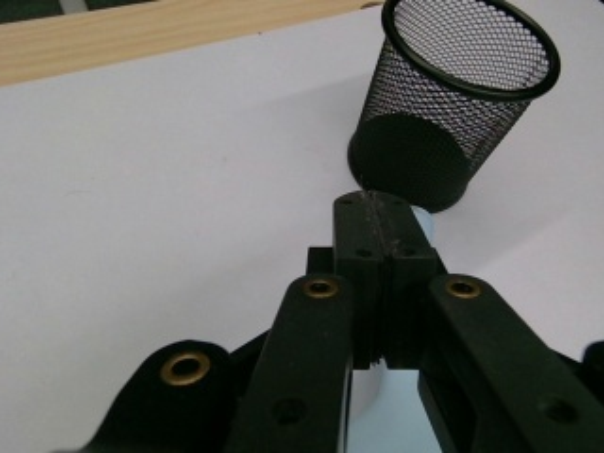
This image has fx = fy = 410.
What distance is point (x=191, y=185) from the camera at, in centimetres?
24.7 cm

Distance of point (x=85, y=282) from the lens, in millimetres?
211 mm

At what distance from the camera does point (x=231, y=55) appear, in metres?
0.315 m

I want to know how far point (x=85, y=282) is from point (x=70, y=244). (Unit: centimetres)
2.4 cm

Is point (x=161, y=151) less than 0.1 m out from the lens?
nope

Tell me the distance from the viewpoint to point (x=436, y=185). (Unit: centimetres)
23.3 cm

